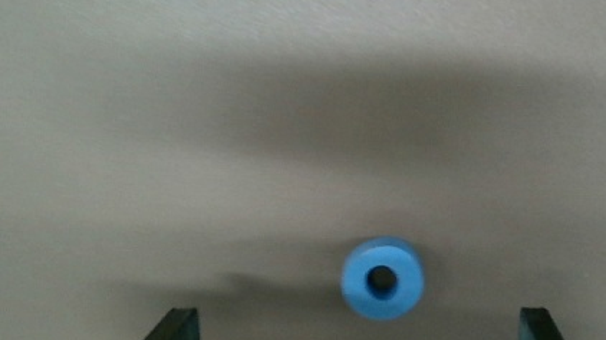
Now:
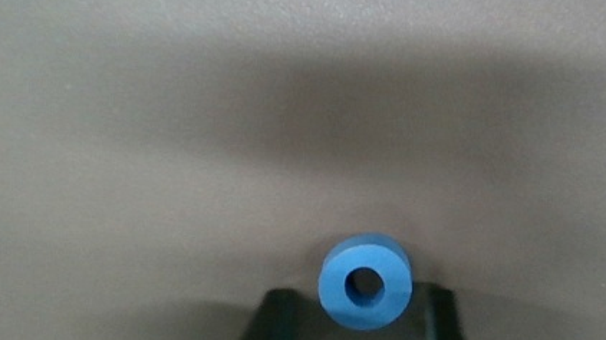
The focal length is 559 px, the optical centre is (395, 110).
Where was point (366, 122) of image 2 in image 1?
[384, 140]
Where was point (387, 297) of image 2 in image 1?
[401, 291]
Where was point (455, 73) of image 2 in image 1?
[458, 97]
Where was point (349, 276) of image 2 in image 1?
[368, 273]
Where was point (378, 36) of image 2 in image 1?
[392, 68]
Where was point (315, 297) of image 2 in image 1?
[339, 292]
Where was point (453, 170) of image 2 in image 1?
[457, 179]
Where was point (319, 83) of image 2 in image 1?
[343, 109]
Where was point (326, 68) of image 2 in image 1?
[349, 95]
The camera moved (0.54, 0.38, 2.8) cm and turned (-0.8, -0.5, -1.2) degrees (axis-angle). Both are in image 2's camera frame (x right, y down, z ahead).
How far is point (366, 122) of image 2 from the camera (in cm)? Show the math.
In image 1: (384, 140)
Lens distortion: small
Without the rotation = (384, 140) rotated by (0.8, 0.5, 1.2) degrees = (388, 132)
Shift in x = 388 - 366 = 22 px
Pixels from centre = 388 - 395 = -7 px
Depth = (focal length × move right - pixels from centre × move ahead) / shift = (559 × 0.54 - (-7) × 2.8) / 22 = (301.86 - (-19.6)) / 22 = 321.46 / 22 = 14.6 cm
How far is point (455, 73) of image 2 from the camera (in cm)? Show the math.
In image 1: (458, 97)
Lens distortion: small
Without the rotation = (458, 97) rotated by (0.8, 0.5, 1.2) degrees = (463, 91)
Shift in y = 91 - 73 = 18 px
Pixels from centre = 91 - 110 = -19 px
Depth = (focal length × move down - pixels from centre × move ahead) / shift = (559 × 0.38 - (-19) × 2.8) / 18 = (212.42 - (-53.2)) / 18 = 265.62 / 18 = 14.8 cm
